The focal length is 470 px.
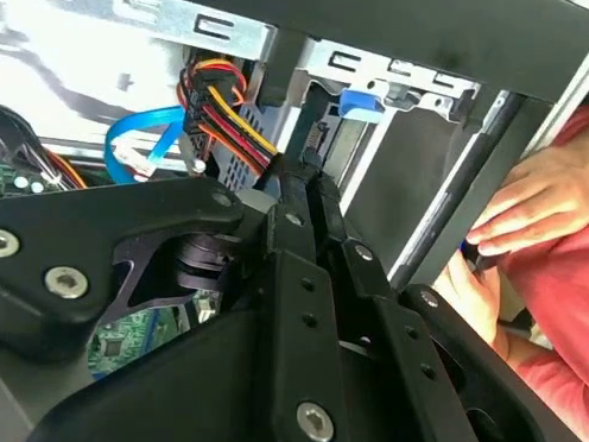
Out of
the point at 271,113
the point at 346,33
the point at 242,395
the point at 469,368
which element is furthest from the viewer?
the point at 271,113

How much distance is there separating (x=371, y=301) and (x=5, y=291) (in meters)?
0.07

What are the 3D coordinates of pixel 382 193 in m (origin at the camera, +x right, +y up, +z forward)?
(0.053, 0.017, 0.286)

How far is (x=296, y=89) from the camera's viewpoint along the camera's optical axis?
192 millimetres

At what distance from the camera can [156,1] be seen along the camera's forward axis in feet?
0.41

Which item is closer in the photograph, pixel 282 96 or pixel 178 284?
pixel 178 284

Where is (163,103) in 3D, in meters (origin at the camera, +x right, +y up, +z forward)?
(-0.091, 0.081, 0.322)

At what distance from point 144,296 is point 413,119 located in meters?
0.20

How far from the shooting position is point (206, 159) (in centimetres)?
27.6

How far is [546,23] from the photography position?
177 millimetres

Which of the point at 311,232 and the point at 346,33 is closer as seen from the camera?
the point at 311,232

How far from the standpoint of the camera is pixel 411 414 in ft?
0.24

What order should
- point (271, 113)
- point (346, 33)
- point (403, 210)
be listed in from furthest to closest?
point (403, 210) → point (271, 113) → point (346, 33)

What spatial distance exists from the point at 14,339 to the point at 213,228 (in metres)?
0.05

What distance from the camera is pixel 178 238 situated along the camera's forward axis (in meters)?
0.10

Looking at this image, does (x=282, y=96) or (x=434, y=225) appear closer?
(x=282, y=96)

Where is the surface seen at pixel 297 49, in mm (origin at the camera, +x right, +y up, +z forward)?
(1, 55, 151)

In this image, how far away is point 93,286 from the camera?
0.07 m

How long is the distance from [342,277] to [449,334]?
0.03 m

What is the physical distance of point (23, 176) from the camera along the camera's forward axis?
0.29 metres

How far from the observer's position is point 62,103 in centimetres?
29.5

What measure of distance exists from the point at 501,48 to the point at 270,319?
5.87 inches

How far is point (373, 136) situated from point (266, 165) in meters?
0.07
